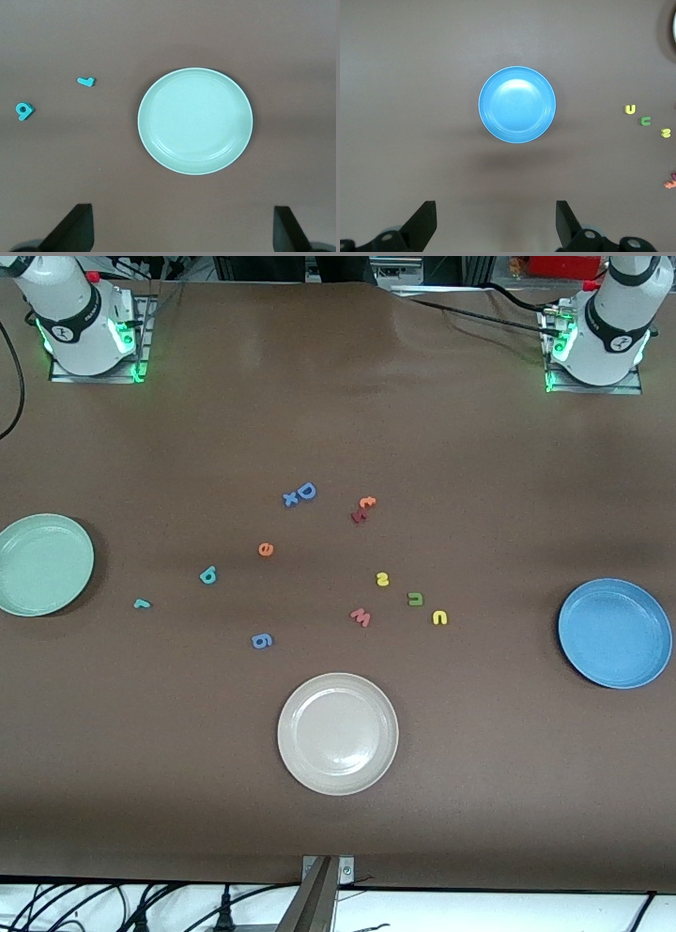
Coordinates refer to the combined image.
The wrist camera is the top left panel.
Operator: Judging by the image, how wide do you think the green plate at pixel x=194, y=120 is? Reply in plain English.
Robot: roughly 0.199 m
Operator: For this image, determine the depth of the green plate at pixel x=194, y=120. Reply in plain English.
Robot: About 0.548 m from the camera.
